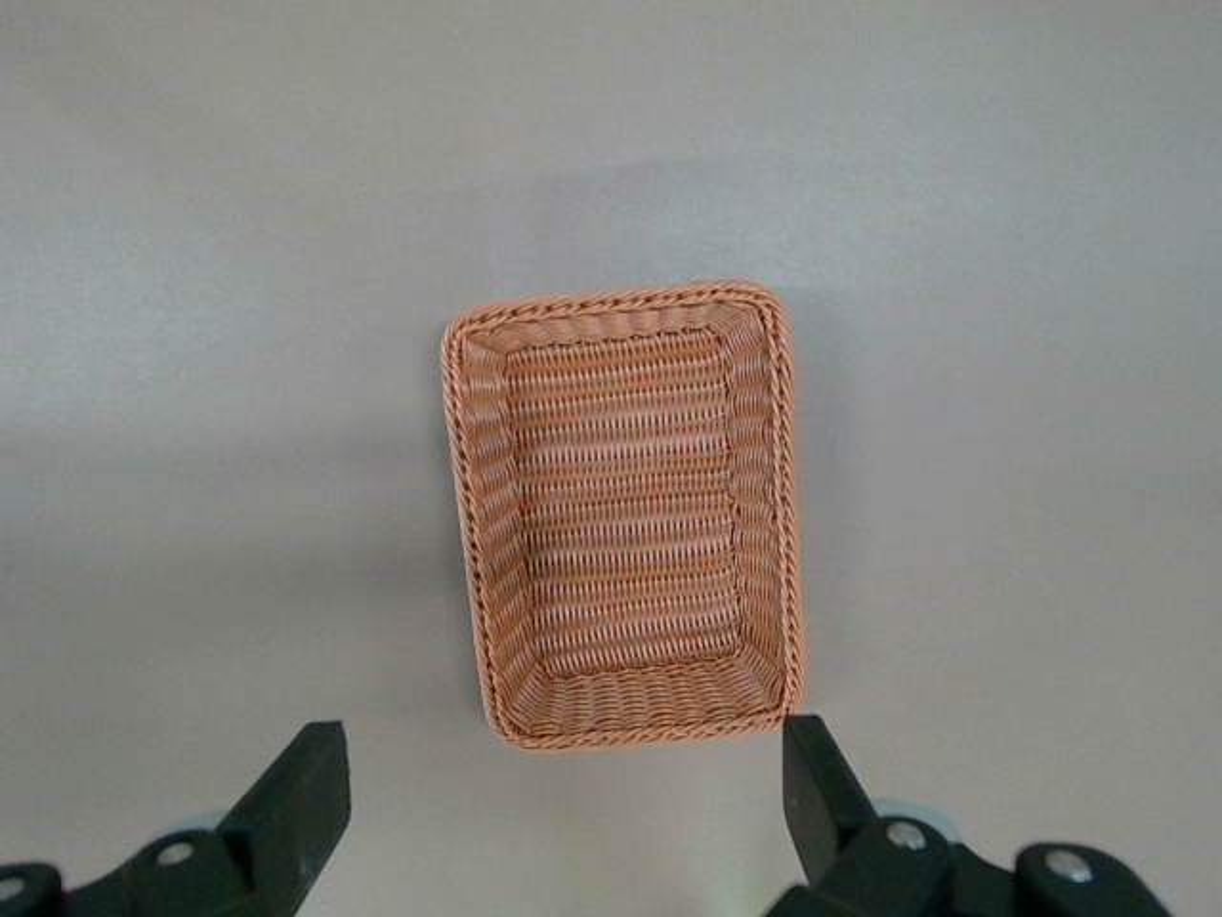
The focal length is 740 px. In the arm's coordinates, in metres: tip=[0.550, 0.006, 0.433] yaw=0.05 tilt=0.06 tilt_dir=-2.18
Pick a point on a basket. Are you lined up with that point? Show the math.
Basket: at (621, 421)
Going straight down, the gripper lands at: (616, 448)
Error right in the image: about 0.004 m
Error up in the image: about 0.021 m
Image right, in the arm's axes = (cos(yaw), sin(yaw)) = (cos(0.05), sin(0.05)) = (0.999, 0.050)
Image up, in the arm's axes = (-sin(yaw), cos(yaw)) = (-0.050, 0.999)
Move = error right * image right + error up * image up = 0.004 * (0.999, 0.050) + 0.021 * (-0.050, 0.999) = (0.003, 0.021) m
Goal = tip + move = (0.550, 0.006) + (0.003, 0.021) = (0.553, 0.027) m
Distance to move = sqrt(0.003^2 + 0.021^2) = 0.021 m
Lined up (within 0.02 m)? 0.021 >= 0.02, so no
